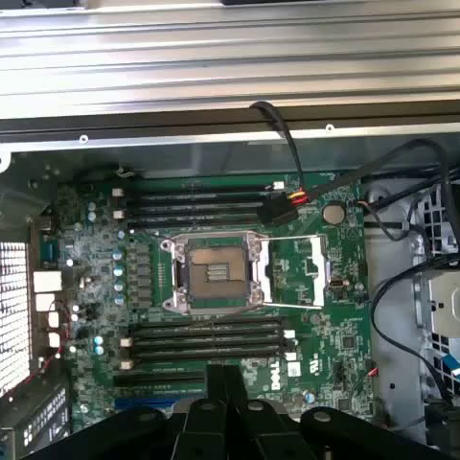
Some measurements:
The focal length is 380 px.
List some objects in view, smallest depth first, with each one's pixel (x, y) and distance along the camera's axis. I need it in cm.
black cable: [269, 110], 20.5 cm
black RAM slot: [126, 379], 35.0 cm
black RAM slot: [269, 352], 35.1 cm
black RAM slot: [258, 331], 35.2 cm
black RAM slot: [213, 343], 35.2 cm
black RAM slot: [238, 320], 35.3 cm
black RAM slot: [137, 203], 35.4 cm
metal CPU socket: [214, 272], 35.4 cm
green computer motherboard: [169, 279], 35.5 cm
black RAM slot: [253, 189], 35.6 cm
black RAM slot: [181, 213], 35.7 cm
black RAM slot: [247, 220], 35.7 cm

